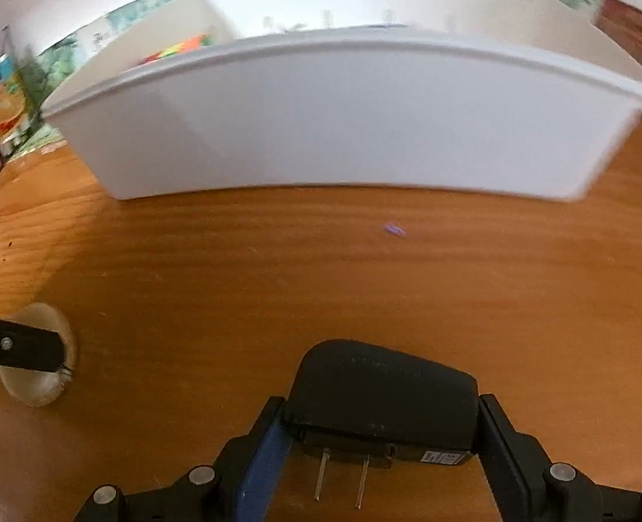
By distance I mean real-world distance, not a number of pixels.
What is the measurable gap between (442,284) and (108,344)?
0.537ft

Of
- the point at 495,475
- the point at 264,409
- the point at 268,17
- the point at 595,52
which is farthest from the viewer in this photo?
the point at 268,17

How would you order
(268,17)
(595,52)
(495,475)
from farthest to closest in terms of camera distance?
(268,17) → (595,52) → (495,475)

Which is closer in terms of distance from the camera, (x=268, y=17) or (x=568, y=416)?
(x=568, y=416)

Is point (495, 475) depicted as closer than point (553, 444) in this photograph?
Yes

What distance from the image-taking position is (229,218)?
0.615 ft

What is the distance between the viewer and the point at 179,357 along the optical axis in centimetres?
14.6

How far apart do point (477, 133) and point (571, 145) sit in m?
0.047

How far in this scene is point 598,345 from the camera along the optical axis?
0.120 m

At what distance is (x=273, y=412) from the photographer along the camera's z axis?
0.100m

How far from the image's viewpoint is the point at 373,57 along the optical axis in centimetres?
11.9

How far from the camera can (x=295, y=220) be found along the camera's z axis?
17.9cm

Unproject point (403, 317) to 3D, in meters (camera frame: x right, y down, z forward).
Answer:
(0.034, 0.023, 0.142)

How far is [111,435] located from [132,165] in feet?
0.457

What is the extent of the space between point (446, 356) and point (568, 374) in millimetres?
54

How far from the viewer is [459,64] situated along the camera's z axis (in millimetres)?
114

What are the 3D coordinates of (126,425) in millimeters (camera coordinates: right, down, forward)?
(-90, 67, 131)

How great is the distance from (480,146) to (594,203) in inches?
3.60

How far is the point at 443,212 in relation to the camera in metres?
0.171

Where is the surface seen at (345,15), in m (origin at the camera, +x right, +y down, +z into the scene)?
(0.011, -0.245, 0.297)

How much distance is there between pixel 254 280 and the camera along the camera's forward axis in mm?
163

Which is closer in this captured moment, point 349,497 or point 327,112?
point 349,497

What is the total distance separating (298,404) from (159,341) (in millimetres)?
87
